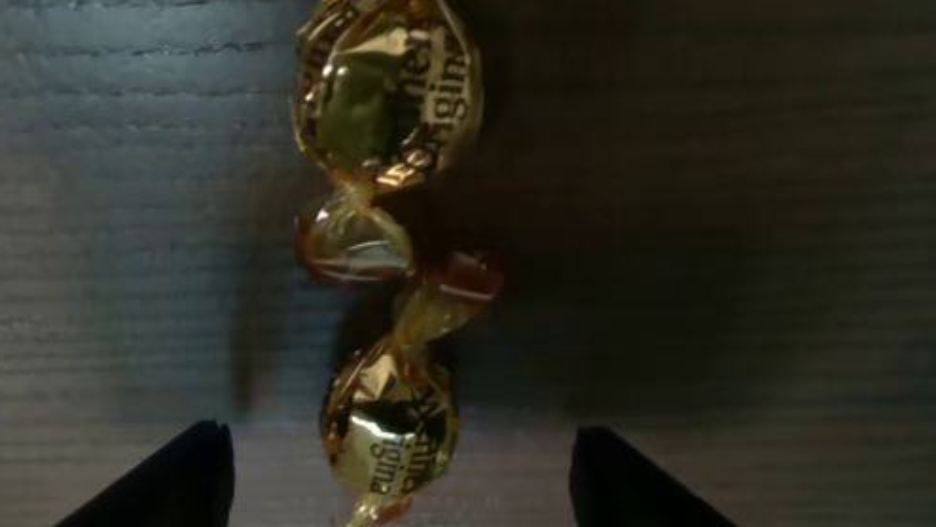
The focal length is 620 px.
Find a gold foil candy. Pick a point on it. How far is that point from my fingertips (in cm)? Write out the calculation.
Where the fingertips would meet: at (411, 428), depth ≈ 9.9 cm
Gold foil candy: at (389, 417), depth ≈ 9.0 cm
Forward = object depth - fingertip depth = 9.0 - 9.9 = -0.9 cm
Right of the fingertips ≈ -0.3 cm
Down from the fingertips ≈ -0.4 cm
Total distance = √(forward² + right² + down²) = √((-0.9)² + (-0.3)² + (-0.4)²) = 1.0 cm
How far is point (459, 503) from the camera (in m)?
0.115
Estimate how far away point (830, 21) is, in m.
0.079
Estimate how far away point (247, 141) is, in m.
0.084
